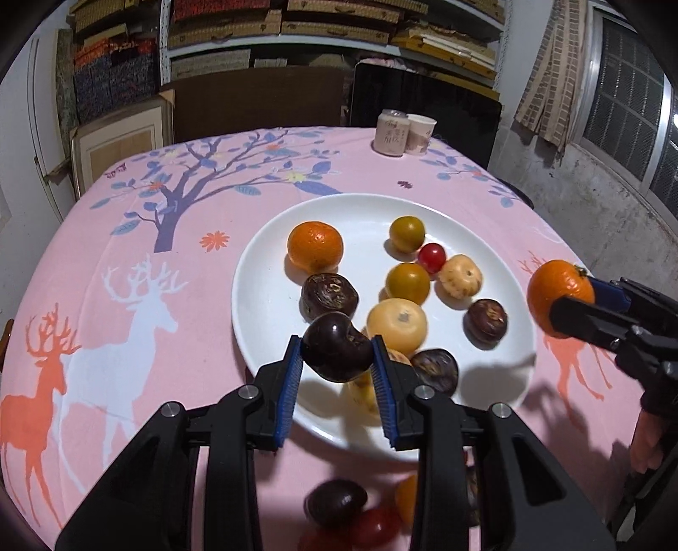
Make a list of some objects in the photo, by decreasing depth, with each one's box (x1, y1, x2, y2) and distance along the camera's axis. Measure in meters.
brown storage box: [165, 67, 344, 143]; 0.950 m
paper cup: [405, 114, 437, 155]; 0.455 m
red cherry tomato: [417, 243, 447, 275]; 0.231 m
pale yellow fruit: [438, 254, 483, 300]; 0.208 m
white plate: [232, 194, 536, 460]; 0.202 m
pale yellow fruit: [367, 298, 428, 357]; 0.166 m

